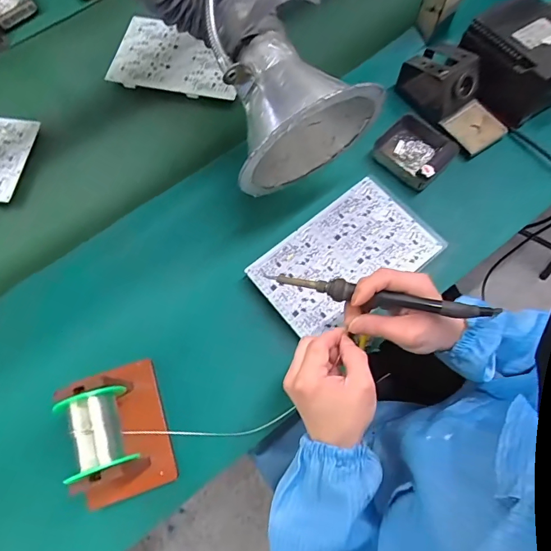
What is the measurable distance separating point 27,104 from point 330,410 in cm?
67.4

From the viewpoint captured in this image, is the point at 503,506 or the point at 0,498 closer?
the point at 503,506

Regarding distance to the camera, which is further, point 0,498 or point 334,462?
point 0,498

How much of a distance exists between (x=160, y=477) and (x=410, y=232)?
1.341 ft

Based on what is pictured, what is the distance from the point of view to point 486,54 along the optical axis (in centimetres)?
51.1

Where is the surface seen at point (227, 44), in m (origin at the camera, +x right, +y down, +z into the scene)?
(-0.052, -0.252, 0.434)

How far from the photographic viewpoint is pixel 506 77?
512 mm

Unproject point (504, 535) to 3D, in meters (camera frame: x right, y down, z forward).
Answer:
(0.117, 0.133, 0.203)

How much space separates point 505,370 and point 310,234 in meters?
0.27

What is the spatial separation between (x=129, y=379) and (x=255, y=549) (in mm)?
875

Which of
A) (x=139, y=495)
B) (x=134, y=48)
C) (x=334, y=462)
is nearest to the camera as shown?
(x=334, y=462)

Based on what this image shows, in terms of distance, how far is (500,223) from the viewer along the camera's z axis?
53.5cm

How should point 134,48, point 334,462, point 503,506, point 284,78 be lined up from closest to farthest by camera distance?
point 503,506 → point 334,462 → point 284,78 → point 134,48

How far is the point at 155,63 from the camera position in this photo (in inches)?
24.52

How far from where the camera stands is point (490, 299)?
1170 millimetres

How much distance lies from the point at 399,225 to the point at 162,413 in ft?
1.20

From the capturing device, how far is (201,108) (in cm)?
60.8

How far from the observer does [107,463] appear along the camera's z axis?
369 mm

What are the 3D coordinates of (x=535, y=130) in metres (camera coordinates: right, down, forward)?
(0.364, -0.204, 0.558)

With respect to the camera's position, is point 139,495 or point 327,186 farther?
point 327,186

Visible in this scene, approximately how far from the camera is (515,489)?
0.704 feet

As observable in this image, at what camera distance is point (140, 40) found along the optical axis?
648mm

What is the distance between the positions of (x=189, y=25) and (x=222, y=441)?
479mm
